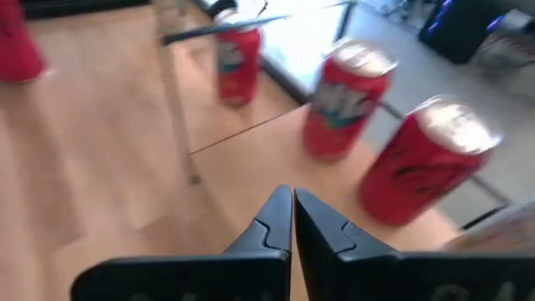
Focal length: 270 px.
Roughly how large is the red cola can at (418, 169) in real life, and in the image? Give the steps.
Real size ≈ 12.4 cm
Edges: (377, 218), (471, 110)
Size in pixels = √((471 − 377)² + (218 − 110)²) = 143 px
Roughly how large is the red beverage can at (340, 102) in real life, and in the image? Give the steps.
Real size ≈ 12.6 cm
Edges: (312, 154), (372, 45)
Size in pixels = √((372 − 312)² + (154 − 45)²) = 124 px
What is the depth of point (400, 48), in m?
2.482
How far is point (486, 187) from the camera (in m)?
1.573
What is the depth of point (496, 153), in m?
1.773
